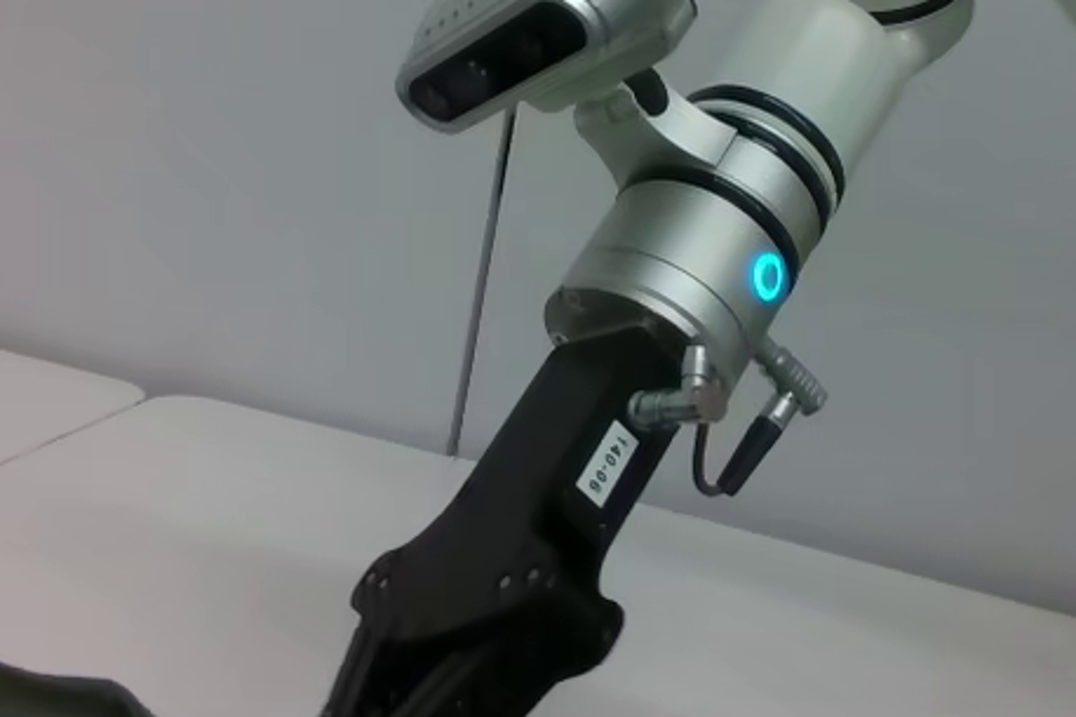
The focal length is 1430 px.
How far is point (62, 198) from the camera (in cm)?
90.0
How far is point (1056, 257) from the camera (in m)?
0.771
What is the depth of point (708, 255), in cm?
45.3
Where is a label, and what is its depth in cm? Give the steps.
Location: (602, 471)
Endpoints: (588, 497), (627, 430)
Size in the image = sqrt((627 - 588)^2 + (497 - 430)^2) = 78 px
Real size: about 2.4 cm
Depth = focal length * real size / size in the image = 1430 * 2.4 / 78 = 44.0 cm
